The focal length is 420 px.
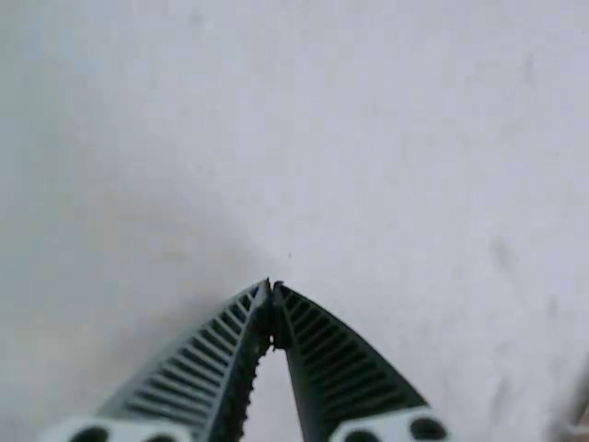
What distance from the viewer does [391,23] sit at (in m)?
0.145

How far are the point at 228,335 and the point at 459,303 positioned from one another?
0.088 meters

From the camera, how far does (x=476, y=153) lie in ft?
0.483

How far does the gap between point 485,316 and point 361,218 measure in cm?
5.7

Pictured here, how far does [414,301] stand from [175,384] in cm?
9.0

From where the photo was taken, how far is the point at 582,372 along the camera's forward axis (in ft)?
0.508

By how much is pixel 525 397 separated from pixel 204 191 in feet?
0.451

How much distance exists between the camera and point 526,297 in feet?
0.498

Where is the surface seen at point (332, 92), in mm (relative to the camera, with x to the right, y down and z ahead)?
(16, -42, 142)

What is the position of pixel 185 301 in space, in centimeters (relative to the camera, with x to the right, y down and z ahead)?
(-3.3, 2.9, 14.0)

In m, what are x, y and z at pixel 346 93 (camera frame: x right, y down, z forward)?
(0.021, -0.041, 0.142)

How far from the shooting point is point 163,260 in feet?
0.457

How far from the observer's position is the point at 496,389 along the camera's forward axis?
5.98 inches

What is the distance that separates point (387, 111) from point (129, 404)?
0.115 metres

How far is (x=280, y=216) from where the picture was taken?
0.142 meters

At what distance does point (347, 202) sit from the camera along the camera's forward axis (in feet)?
0.474

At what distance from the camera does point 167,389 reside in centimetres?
8.9

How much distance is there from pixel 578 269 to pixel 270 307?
0.115 meters
